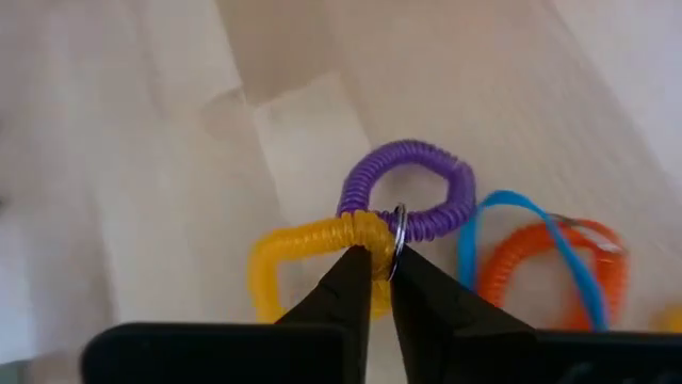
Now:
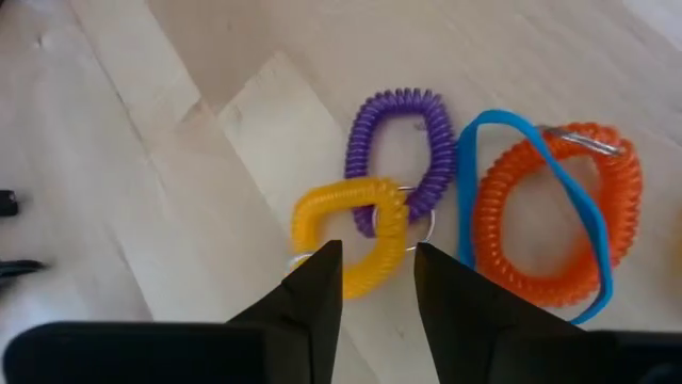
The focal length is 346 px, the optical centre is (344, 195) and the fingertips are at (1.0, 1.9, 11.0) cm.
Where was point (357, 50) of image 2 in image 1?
[406, 95]
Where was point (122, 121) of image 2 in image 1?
[143, 84]
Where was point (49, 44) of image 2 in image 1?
out of view
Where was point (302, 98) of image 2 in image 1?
[343, 119]
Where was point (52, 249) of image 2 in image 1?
[11, 182]
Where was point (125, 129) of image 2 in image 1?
[144, 91]
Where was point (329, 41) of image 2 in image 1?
[384, 78]
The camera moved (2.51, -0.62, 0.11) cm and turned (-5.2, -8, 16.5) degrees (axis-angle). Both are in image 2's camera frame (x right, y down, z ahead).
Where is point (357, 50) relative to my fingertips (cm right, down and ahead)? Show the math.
Match in image 1: (406, 95)
Lens distortion: small
Without the rotation = (406, 95) rotated by (5.2, 8, -16.5) degrees = (422, 35)
Parallax in x = 422 − 357 = 65 px
Pixels from centre = 422 − 344 = 78 px
Depth = (focal length × move right − pixels from centre × move ahead) ÷ parallax = (346 × 2.51 − 78 × 0.11) ÷ 65 = (868.46 − 8.58) ÷ 65 = 859.88 ÷ 65 = 13.2 cm
Right of the camera = (x − centre x) × depth ÷ focal length = (357 − 344) × 13.2 ÷ 346 = 0.5 cm
Down from the camera = (y − centre y) × depth ÷ focal length = (50 − 195) × 13.2 ÷ 346 = -5.5 cm
Offset = (right, down, depth) − fingertips = (0.5, -5.5, 13.2) − (1.0, 1.9, 11.0) = (-0.5, -7.4, 2.2) cm
Would closing now pinch that exact spot? no
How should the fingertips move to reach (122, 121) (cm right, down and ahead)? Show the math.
Match in image 1: (143, 84)
Lens distortion: small
Without the rotation = (143, 84) rotated by (5.2, 8, -16.5) degrees = (173, 111)
Parallax in x = 173 − 122 = 51 px
Pixels from centre = 173 − 344 = -171 px
Depth = (focal length × move right − pixels from centre × move ahead) ÷ parallax = (346 × 2.51 − (-171) × 0.11) ÷ 51 = (868.46 − (-18.81)) ÷ 51 = 887.27 ÷ 51 = 17.4 cm
Right of the camera ≈ -11.3 cm
Down from the camera ≈ -3.8 cm
Offset = (right, down, depth) − fingertips = (-11.3, -3.8, 17.4) − (1.0, 1.9, 11.0) = (-12.3, -5.7, 6.4) cm
Would closing now pinch that exact spot? no
